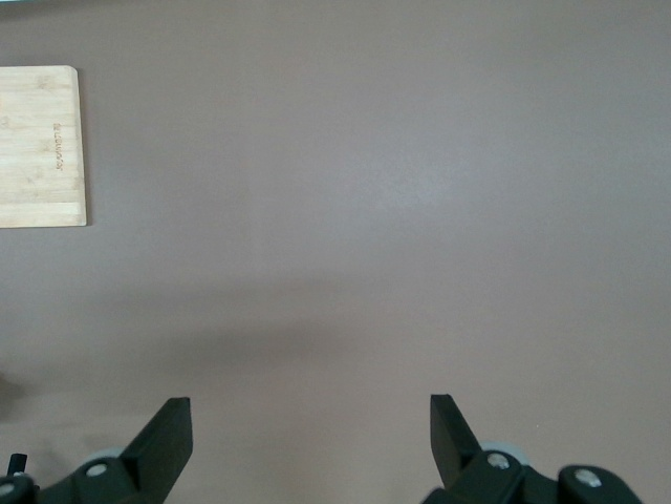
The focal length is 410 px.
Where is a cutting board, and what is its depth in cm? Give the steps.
Position in the image: (40, 123)
Opposite edges: (42, 66), (42, 226)
Size in pixels = 226 − 66 = 160 px
Actual size ≈ 23.8 cm
Distance from the camera = focal length × actual size / size in pixels = 410 × 23.8 / 160 = 61.0 cm
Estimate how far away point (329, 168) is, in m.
0.618
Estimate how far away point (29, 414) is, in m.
0.657
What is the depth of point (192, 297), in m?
0.637
